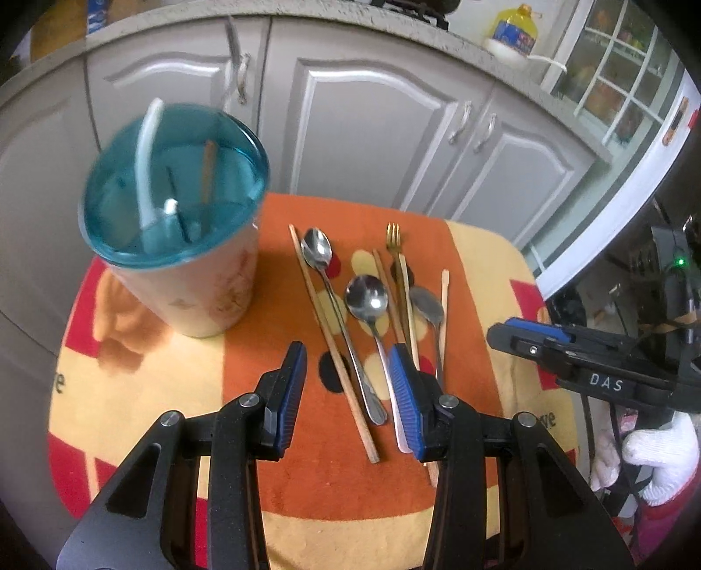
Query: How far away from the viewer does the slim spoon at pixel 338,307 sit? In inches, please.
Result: 9.5 inches, roughly.
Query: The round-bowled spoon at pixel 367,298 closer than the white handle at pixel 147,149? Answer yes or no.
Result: no
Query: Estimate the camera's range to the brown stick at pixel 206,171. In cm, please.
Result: Looks like 16.0 centimetres.
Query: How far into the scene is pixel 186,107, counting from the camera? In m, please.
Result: It's roughly 0.134 metres from the lens.
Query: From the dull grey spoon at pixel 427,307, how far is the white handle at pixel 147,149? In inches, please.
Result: approx 11.0 inches
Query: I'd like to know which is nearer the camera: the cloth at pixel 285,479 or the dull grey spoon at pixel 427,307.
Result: The cloth is the nearer one.
